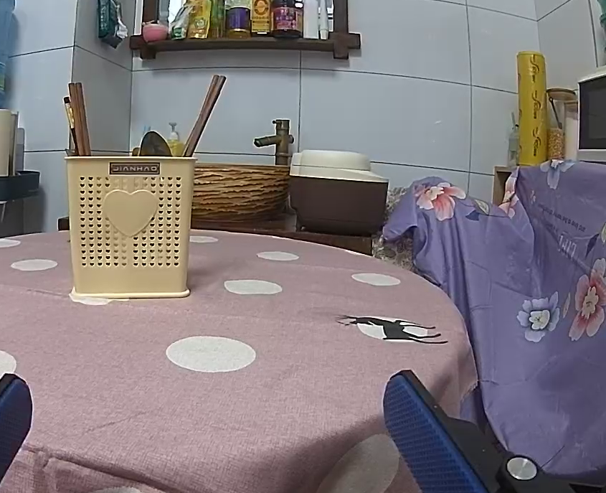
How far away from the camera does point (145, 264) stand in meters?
0.456

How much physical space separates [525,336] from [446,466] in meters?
0.974

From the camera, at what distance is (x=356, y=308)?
48.9 centimetres

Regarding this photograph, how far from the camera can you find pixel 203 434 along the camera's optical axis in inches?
9.05

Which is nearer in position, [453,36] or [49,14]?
[49,14]

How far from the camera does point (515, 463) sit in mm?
73

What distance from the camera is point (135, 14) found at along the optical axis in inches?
52.98

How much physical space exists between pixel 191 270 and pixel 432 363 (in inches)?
14.17

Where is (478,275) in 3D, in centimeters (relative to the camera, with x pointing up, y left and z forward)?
(-6.1, -39.4, 92.7)

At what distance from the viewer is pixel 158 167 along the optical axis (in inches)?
17.21

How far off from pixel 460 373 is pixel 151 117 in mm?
1356

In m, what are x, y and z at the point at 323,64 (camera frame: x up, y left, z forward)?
(0.599, -0.086, 1.383)

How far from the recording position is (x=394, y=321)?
17.75 inches

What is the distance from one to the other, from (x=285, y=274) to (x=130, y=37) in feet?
3.896

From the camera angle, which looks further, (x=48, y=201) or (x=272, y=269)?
(x=48, y=201)

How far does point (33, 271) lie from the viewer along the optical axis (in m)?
0.508

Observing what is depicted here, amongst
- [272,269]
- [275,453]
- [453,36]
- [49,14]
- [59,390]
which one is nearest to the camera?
[275,453]

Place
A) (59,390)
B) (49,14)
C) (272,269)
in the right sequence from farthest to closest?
1. (49,14)
2. (272,269)
3. (59,390)

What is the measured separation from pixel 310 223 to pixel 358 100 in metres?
0.605

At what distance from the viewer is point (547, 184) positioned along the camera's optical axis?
1052mm

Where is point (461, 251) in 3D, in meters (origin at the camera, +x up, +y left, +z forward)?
(-0.010, -0.354, 0.935)

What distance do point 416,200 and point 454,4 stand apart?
2.793ft

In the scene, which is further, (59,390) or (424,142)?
(424,142)
